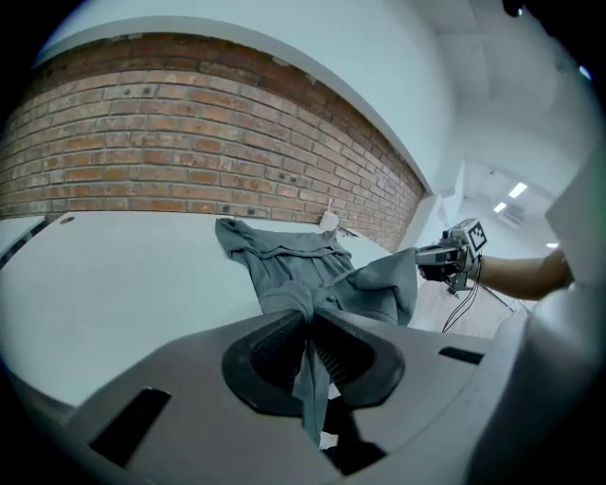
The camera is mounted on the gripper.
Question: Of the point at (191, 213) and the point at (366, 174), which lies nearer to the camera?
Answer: The point at (191, 213).

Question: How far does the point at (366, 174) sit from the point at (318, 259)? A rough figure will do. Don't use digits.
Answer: Seventy-four centimetres.

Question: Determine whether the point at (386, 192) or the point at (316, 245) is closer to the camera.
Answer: The point at (316, 245).

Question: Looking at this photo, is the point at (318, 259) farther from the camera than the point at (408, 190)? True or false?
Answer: False.

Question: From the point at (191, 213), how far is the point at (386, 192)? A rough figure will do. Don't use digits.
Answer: One hundred thirty-two centimetres.

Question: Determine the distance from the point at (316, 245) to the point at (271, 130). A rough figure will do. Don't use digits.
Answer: Fifty centimetres.

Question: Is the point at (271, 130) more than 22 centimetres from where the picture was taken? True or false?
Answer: True.

